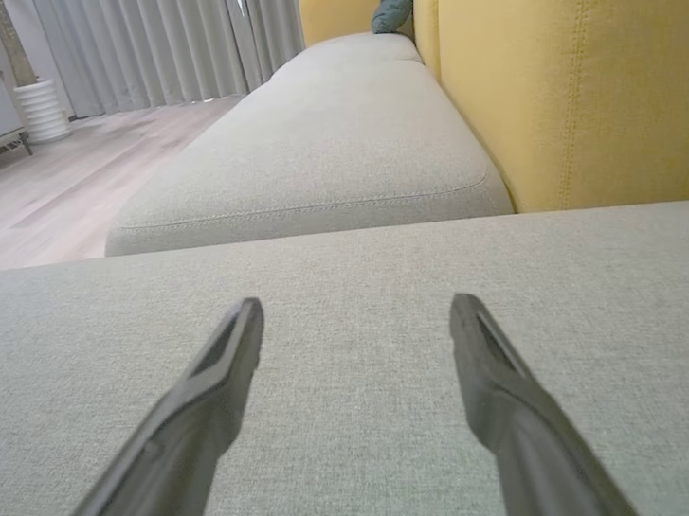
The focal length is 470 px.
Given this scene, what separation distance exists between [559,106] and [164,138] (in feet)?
8.471

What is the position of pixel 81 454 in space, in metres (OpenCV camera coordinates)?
(-0.125, 0.094, 0.218)

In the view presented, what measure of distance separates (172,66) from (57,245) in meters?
2.598

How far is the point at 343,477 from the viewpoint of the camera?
187 millimetres

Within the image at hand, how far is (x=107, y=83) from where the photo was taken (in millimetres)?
3719

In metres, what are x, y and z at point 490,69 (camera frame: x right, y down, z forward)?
(0.221, -0.285, 0.712)

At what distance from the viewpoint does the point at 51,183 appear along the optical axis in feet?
7.222

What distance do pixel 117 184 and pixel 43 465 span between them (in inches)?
79.40

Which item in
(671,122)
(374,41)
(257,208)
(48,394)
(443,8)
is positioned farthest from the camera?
(374,41)

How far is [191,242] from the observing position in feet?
1.981

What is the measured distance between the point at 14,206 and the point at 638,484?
2347 mm

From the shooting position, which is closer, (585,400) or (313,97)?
(585,400)

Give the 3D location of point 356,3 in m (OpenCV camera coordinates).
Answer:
(0.065, -1.324, 2.459)

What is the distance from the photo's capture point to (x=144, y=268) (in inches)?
15.93

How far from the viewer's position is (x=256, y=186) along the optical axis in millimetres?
626

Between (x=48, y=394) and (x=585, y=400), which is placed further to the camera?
(x=48, y=394)

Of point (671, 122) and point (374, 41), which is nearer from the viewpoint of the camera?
point (671, 122)

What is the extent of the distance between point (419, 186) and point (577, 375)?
0.395 metres

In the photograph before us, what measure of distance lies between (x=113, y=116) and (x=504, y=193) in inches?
149.18

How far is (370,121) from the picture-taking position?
77.9cm

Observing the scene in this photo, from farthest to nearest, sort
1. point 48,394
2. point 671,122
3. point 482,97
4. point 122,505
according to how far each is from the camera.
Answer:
point 482,97, point 671,122, point 48,394, point 122,505

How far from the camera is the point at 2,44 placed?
2.919 m

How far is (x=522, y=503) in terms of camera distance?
6.9 cm
